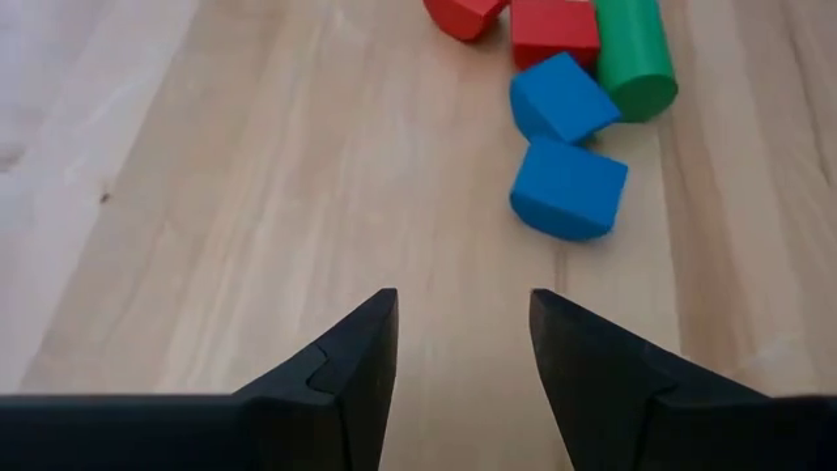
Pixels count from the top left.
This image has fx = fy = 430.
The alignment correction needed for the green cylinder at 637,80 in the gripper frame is 7.7 cm to the right and 5.8 cm up.
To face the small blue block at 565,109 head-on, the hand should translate 4.7 cm to the right and 4.6 cm up.
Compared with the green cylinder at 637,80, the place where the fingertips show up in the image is lower.
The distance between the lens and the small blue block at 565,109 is 17.0 cm.
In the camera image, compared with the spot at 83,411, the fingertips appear higher.
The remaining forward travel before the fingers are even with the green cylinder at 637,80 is 8.6 cm.
